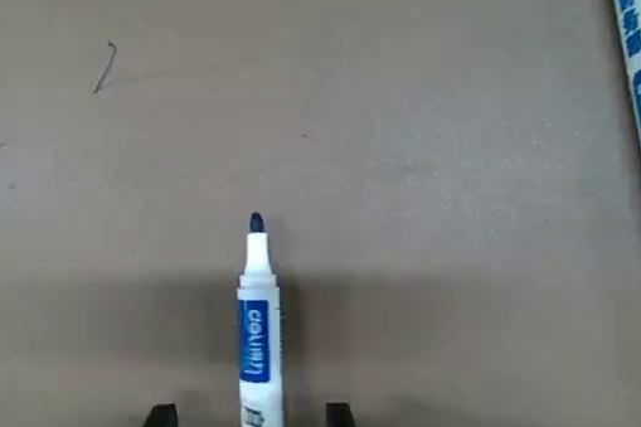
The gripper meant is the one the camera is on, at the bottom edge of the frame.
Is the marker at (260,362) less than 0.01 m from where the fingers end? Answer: nope
